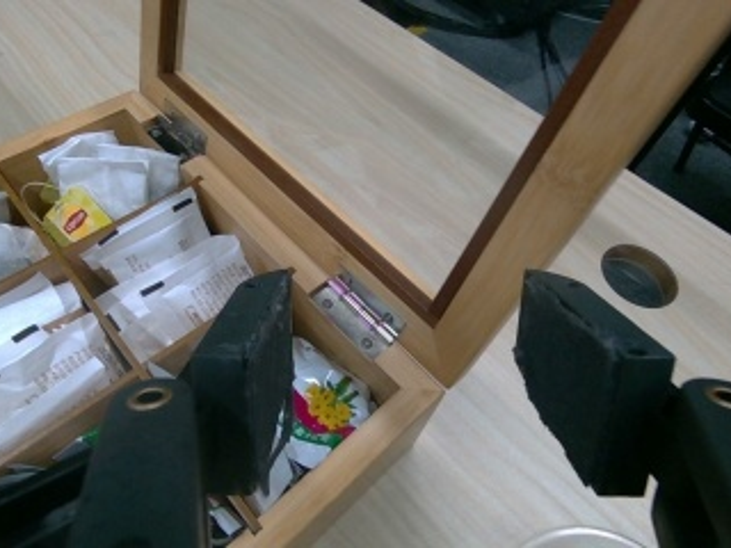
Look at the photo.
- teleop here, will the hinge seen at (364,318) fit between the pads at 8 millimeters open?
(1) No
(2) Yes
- (1) No
